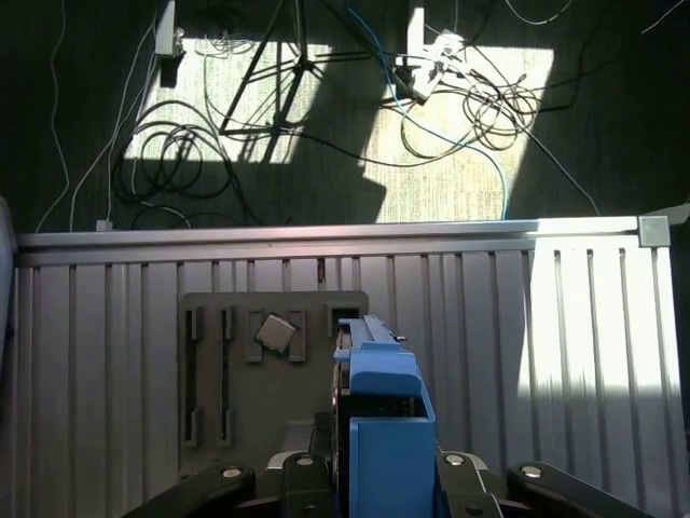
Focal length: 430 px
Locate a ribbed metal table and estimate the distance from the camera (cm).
(x=582, y=355), 49.7 centimetres

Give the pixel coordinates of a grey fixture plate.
(x=233, y=378)

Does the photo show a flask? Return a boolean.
False

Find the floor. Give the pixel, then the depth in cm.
(x=322, y=109), 136.6 centimetres

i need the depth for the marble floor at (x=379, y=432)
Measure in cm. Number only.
Not in this picture.

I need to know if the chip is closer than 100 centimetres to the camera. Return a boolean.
True

